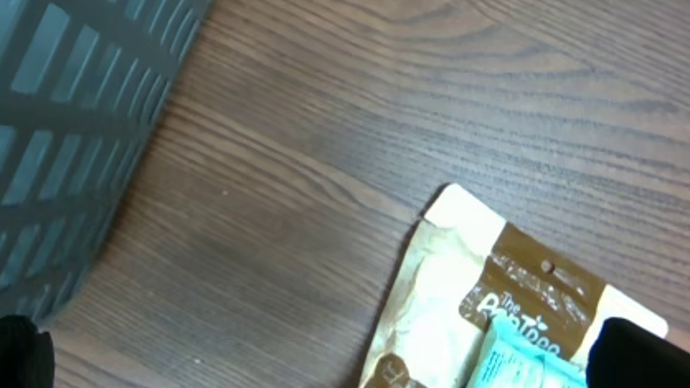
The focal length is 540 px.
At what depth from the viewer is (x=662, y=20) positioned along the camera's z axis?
0.33m

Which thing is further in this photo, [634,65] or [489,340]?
[634,65]

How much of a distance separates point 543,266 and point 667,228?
0.257 feet

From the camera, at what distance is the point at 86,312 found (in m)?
0.33

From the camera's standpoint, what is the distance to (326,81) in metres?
0.33

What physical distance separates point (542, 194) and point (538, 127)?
4.0 cm

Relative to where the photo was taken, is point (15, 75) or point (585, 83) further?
point (585, 83)

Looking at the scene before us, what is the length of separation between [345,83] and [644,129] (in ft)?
0.60

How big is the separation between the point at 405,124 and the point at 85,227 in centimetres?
19.3

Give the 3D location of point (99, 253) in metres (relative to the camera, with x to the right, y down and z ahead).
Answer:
(-0.155, 0.038, 0.330)

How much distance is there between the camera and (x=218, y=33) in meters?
0.33

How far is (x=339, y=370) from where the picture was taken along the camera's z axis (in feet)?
1.10

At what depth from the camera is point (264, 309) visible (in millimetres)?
333

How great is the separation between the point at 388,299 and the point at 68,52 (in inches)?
8.64

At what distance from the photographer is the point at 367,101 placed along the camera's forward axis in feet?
1.08

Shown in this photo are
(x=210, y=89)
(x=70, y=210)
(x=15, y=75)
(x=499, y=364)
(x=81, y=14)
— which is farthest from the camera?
(x=210, y=89)

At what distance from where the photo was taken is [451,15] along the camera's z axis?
33.1cm

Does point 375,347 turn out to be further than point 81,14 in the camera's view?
Yes

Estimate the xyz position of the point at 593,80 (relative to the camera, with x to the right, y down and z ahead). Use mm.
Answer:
(150, -70, 333)

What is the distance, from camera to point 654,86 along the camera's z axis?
1.096 ft

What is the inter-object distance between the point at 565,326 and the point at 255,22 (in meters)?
0.26

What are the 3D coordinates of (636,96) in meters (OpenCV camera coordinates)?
(0.176, -0.059, 0.334)

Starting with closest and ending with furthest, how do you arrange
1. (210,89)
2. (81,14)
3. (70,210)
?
(81,14)
(70,210)
(210,89)
